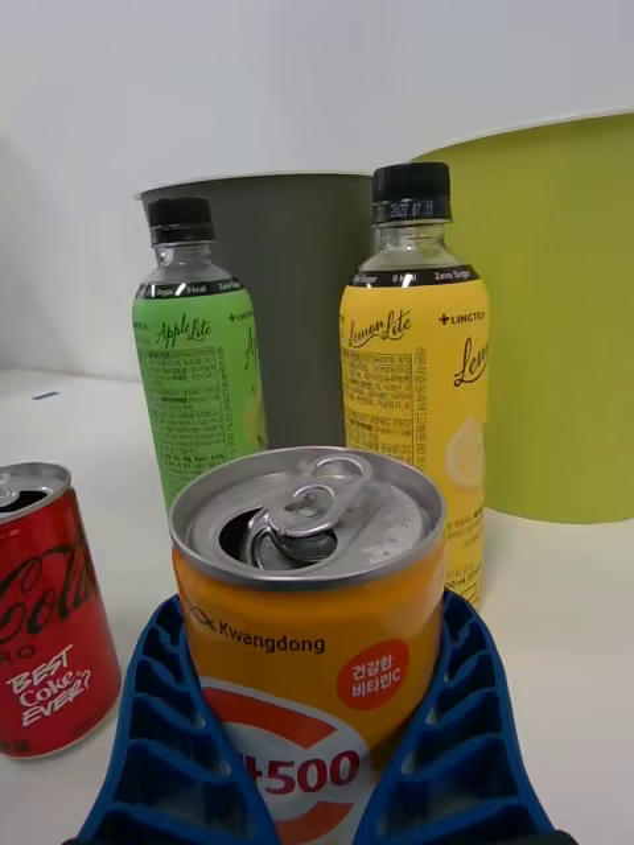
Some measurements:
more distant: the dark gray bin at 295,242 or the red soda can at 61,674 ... The dark gray bin.
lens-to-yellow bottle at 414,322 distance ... 19.5 cm.
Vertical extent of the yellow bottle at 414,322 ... 20.4 cm.
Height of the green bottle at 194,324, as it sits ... 20.4 cm.
